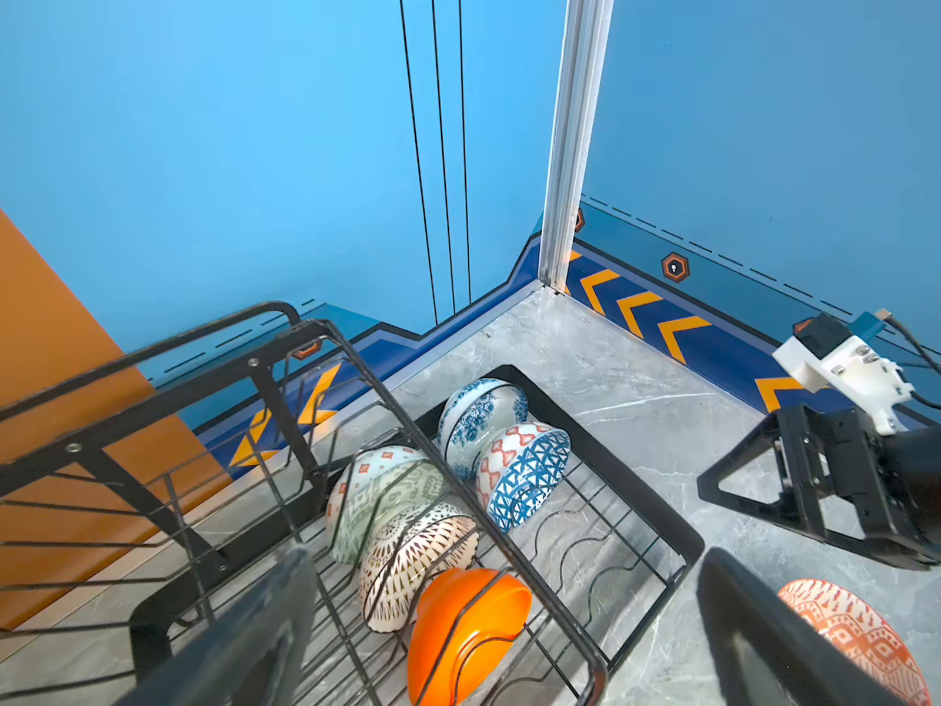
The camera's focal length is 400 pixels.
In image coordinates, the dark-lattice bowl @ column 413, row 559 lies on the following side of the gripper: left.
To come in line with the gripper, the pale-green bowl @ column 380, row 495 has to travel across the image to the right.
